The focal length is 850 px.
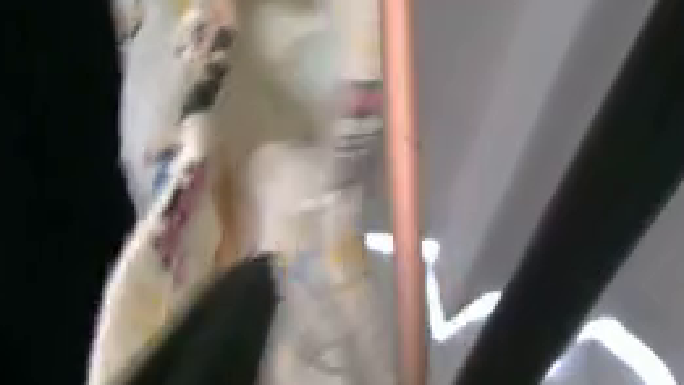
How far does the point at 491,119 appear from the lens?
1092mm

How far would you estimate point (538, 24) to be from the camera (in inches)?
38.01

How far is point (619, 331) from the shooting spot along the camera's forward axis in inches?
51.71

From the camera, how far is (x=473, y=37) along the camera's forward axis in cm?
101.6

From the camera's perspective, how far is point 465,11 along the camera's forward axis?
39.32 inches
